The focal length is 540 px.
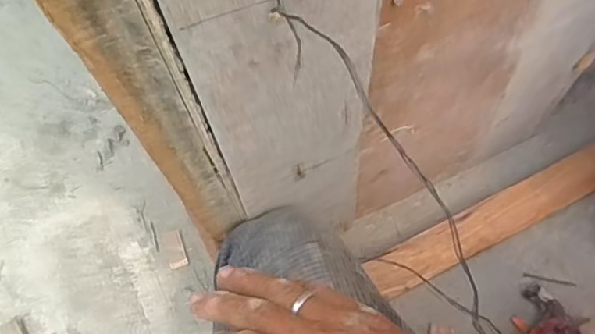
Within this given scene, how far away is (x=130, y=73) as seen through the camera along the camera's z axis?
1.028 ft

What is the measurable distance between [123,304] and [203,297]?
1.755 feet

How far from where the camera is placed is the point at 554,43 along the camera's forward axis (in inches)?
23.34

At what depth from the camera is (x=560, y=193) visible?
76.9cm

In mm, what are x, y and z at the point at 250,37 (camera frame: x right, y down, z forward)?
(-29, -80, 335)

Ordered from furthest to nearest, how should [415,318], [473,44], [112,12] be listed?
1. [415,318]
2. [473,44]
3. [112,12]

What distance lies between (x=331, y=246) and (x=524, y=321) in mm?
350

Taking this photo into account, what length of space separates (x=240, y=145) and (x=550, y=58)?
1.316ft

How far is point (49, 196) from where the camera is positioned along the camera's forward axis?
0.873 m

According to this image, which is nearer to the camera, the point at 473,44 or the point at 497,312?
the point at 473,44

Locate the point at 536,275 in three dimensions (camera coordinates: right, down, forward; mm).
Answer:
(342, 156, 773)

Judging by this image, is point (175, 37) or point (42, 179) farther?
point (42, 179)

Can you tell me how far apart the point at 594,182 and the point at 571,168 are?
0.147 ft

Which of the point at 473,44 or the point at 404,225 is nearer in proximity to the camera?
the point at 473,44

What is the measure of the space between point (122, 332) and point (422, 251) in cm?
44.7

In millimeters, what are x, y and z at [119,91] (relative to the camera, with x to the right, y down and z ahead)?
(-106, -45, 322)

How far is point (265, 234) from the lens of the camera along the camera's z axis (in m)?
0.560

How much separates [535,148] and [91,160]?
71.4 cm

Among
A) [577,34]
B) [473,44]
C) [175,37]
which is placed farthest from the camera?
[577,34]

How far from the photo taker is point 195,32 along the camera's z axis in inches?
12.14

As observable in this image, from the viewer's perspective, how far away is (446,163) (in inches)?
29.67

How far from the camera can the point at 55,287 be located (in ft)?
2.671

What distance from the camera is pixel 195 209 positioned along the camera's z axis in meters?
0.521
